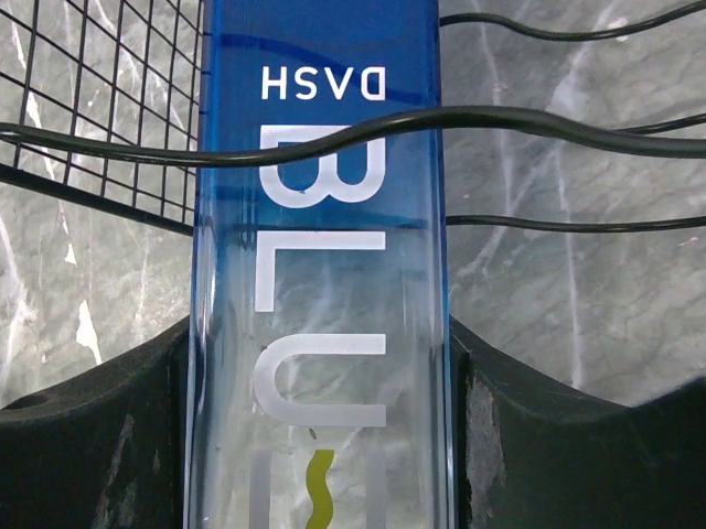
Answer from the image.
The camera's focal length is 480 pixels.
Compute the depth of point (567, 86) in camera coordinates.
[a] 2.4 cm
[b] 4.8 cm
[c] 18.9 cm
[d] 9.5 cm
c
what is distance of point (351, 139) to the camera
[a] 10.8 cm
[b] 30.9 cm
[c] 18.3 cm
a
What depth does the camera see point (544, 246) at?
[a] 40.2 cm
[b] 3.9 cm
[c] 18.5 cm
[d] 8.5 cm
c
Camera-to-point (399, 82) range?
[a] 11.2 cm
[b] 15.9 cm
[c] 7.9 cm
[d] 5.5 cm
a
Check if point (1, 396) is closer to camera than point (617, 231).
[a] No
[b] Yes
a
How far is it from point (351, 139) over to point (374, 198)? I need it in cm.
1.4 cm
